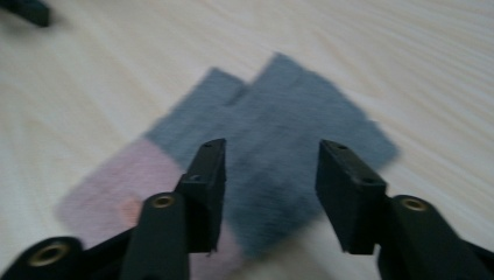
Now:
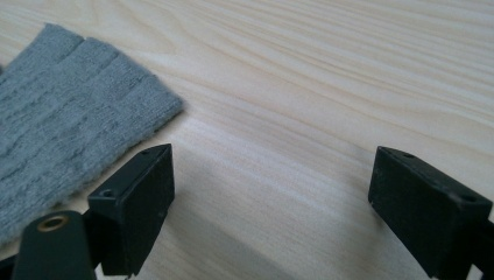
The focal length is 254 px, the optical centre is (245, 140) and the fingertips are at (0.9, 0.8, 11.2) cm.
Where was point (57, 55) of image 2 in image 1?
[288, 83]
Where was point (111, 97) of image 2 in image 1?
[339, 133]
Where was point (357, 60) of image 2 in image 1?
out of view
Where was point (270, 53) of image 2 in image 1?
[470, 115]
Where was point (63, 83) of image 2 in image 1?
[299, 111]
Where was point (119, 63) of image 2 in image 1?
[340, 102]
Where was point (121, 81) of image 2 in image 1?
[346, 119]
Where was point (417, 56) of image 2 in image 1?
out of view
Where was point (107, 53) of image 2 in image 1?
[329, 89]
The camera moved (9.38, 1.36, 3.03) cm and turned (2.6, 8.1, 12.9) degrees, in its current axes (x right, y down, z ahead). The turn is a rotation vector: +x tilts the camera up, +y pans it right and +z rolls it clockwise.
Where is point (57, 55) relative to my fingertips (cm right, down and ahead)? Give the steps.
Same point in image 1: (288, 83)
Lens distortion: small
With the camera's turn undone = (288, 83) rotated by (-2.6, -8.1, -12.9) degrees = (240, 91)
Parallax in x = 240 − 57 = 183 px
Pixels from centre = 240 − 245 = -5 px
Depth = (focal length × move right − pixels from centre × move ahead) / parallax = (254 × 9.38 − (-5) × 3.03) / 183 = (2382.52 − (-15.15)) / 183 = 2397.67 / 183 = 13.1 cm
Right of the camera ≈ -9.8 cm
Down from the camera ≈ -4.5 cm
From the fingertips = (right, down, depth) − fingertips = (-9.8, -4.5, 13.1) − (0.9, 0.8, 11.2) = (-10.7, -5.3, 1.9) cm
Between the fingers? no
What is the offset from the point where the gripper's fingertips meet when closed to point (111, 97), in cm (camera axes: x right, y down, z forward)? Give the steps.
Same point in image 1: (339, 133)
Lens distortion: small
With the camera's turn undone = (339, 133) rotated by (-2.6, -8.1, -12.9) degrees = (298, 128)
Parallax in x = 298 − 111 = 187 px
Pixels from centre = 298 − 245 = 53 px
Depth = (focal length × move right − pixels from centre × move ahead) / parallax = (254 × 9.38 − 53 × 3.03) / 187 = (2382.52 − 160.59) / 187 = 2221.93 / 187 = 11.9 cm
Right of the camera = (x − centre x) × depth / focal length = (111 − 245) × 11.9 / 254 = -6.3 cm
Down from the camera = (y − centre y) × depth / focal length = (97 − 140) × 11.9 / 254 = -2.0 cm
From the fingertips = (right, down, depth) − fingertips = (-6.3, -2.0, 11.9) − (0.9, 0.8, 11.2) = (-7.2, -2.8, 0.7) cm
Between the fingers? no
